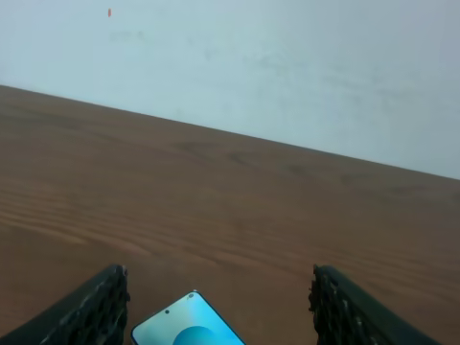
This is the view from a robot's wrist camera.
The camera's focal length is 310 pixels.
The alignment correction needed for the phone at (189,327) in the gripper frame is 0.9 in to the left and 5.8 in down.
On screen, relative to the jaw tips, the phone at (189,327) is lower.
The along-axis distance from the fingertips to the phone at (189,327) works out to 3.8 in.
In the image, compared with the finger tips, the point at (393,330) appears lower.
